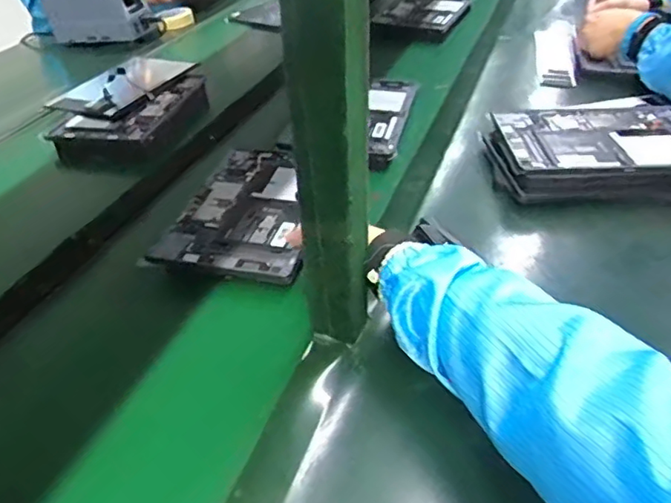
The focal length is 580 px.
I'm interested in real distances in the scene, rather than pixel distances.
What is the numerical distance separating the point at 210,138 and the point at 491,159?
0.407 metres

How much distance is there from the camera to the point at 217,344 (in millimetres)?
677

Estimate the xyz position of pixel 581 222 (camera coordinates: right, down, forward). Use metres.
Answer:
(0.284, -0.033, 0.675)

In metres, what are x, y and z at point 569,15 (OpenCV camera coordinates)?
(0.545, -0.549, 1.359)

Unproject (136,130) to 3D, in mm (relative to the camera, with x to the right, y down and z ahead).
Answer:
(-293, -178, 851)

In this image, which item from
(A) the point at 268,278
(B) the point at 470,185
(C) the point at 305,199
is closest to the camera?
(C) the point at 305,199

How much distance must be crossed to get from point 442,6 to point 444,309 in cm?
106.9

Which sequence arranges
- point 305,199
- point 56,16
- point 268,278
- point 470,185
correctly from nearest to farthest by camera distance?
point 305,199
point 268,278
point 470,185
point 56,16

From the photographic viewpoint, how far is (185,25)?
1339mm

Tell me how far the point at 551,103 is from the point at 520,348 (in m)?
0.763

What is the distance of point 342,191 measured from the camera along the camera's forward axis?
0.423 m

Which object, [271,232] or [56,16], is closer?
[271,232]

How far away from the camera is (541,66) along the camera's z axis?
152.2cm

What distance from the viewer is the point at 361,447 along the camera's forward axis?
454 mm

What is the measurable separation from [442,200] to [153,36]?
0.876m

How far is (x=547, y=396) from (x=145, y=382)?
1.541 ft

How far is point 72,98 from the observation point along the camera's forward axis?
962 mm

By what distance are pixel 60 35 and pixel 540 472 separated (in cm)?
135.2

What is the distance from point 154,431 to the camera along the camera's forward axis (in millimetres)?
645

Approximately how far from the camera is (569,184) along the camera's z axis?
26.85 inches

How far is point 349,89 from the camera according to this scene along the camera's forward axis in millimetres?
383

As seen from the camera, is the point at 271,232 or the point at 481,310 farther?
the point at 271,232
